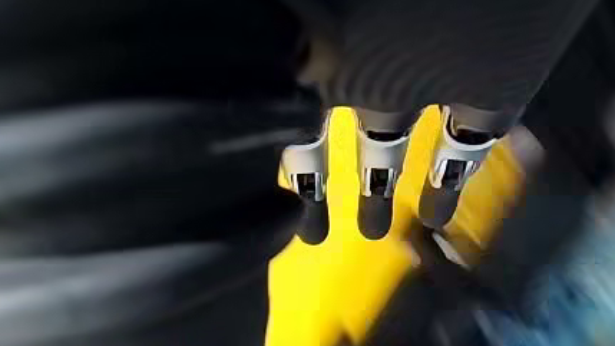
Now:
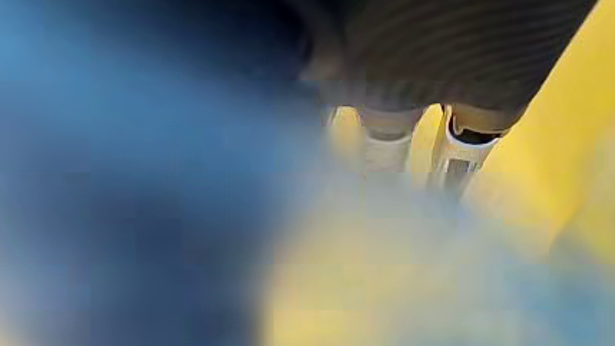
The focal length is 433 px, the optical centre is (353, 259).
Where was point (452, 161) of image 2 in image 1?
on the gripper
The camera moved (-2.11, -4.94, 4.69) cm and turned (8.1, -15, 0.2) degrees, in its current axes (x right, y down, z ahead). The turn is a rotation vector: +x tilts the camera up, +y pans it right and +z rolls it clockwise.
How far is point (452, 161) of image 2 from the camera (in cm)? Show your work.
In image 1: it moves with the camera, so can't triangulate
Estimated depth ~ 10.4 cm
